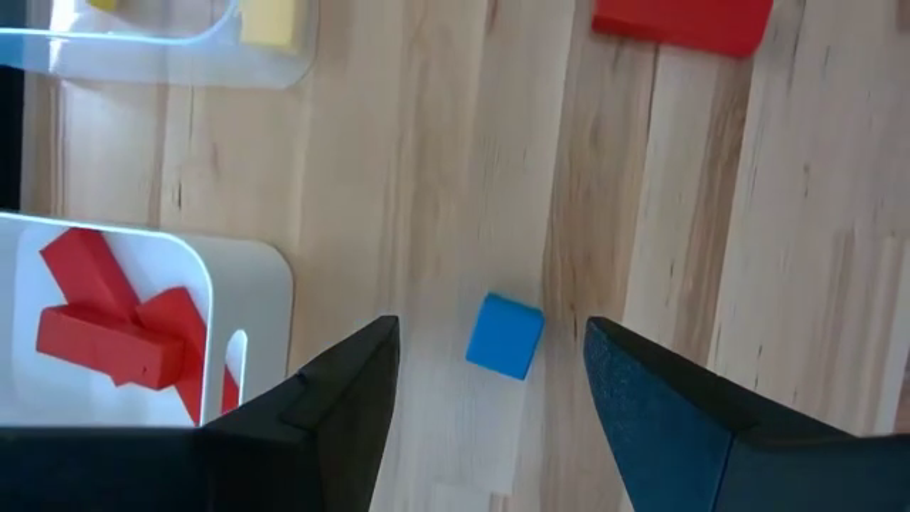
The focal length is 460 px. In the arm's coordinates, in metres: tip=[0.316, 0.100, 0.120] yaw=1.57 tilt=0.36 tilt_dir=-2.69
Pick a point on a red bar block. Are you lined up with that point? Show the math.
Red bar block: at (90, 339)
Spot straight below the gripper: (520, 289)
Offset right in the picture ≈ -0.226 m
Offset up in the picture ≈ -0.026 m
Picture right, in the arm's axes = (cos(yaw), sin(yaw)) = (cos(1.57), sin(1.57)) = (0.001, 1.000)
Picture up, in the arm's axes = (-sin(yaw), cos(yaw)) = (-1.000, 0.001)
Move = offset right · picture right + offset up · picture up = -0.226 · (0.001, 1.000) + (-0.026) · (-1.000, 0.001) = (0.026, -0.226) m
Goal = tip + move = (0.316, 0.100) + (0.026, -0.226) = (0.342, -0.126) m
Length of the move = √(0.026² + (-0.226)²) = 0.227 m
Lined up (within 0.02 m)? 0.227 ≥ 0.02, so no
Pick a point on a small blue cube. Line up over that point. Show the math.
Small blue cube: at (506, 333)
Spot straight below the gripper: (520, 289)
Offset right in the picture ≈ -0.005 m
Offset up in the picture ≈ -0.018 m
Picture right, in the arm's axes = (cos(yaw), sin(yaw)) = (cos(1.57), sin(1.57)) = (0.001, 1.000)
Picture up, in the arm's axes = (-sin(yaw), cos(yaw)) = (-1.000, 0.001)
Move = offset right · picture right + offset up · picture up = -0.005 · (0.001, 1.000) + (-0.018) · (-1.000, 0.001) = (0.018, -0.005) m
Goal = tip + move = (0.316, 0.100) + (0.018, -0.005) = (0.334, 0.095) m
Length of the move = √(0.018² + (-0.005)²) = 0.019 m
Lined up already (within 0.02 m)? 0.019 < 0.02, so yes
